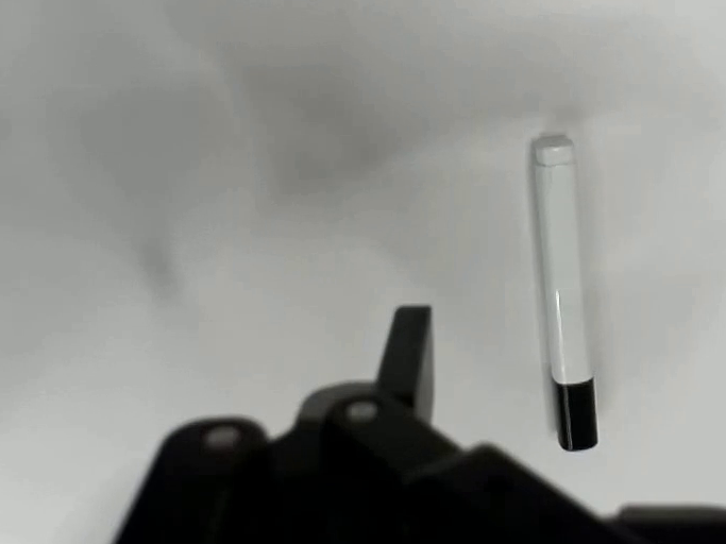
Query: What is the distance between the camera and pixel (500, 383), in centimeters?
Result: Roughly 35.3cm
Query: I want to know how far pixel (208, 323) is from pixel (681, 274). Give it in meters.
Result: Roughly 0.207m
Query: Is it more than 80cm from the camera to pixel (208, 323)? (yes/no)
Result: No
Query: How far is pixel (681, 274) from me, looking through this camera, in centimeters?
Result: Roughly 33.2cm
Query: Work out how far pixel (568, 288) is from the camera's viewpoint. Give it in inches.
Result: Roughly 12.4in
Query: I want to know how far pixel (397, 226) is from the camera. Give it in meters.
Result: Roughly 0.327m
